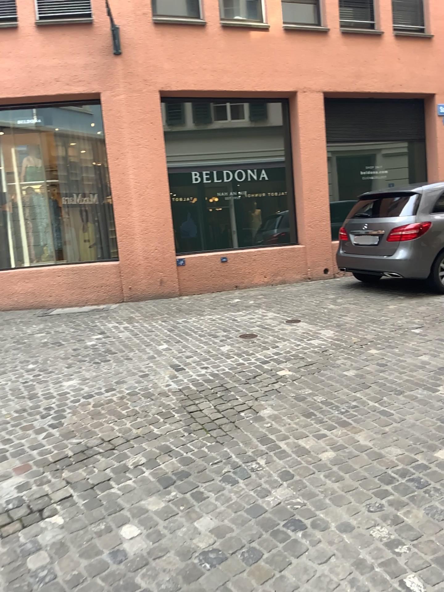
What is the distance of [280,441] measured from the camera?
300 cm

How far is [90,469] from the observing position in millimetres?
2799

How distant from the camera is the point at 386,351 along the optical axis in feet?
14.4

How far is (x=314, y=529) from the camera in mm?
2199

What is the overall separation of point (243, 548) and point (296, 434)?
1.06 meters

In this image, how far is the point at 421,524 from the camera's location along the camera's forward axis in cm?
218

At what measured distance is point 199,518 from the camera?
232cm

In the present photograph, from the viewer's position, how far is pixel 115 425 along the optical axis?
10.9 feet

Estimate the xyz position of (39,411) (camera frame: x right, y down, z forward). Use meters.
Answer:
(-1.33, 0.89, 3.59)

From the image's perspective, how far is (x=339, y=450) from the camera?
2.83 m

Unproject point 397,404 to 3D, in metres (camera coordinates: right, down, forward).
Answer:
(1.20, 0.78, 3.33)

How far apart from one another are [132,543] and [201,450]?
84 centimetres

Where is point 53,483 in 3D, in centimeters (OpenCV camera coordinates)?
(-91, 106, 268)

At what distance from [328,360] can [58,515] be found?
2645 mm

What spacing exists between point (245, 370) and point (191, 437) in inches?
49.4

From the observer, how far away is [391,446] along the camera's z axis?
2.82 metres
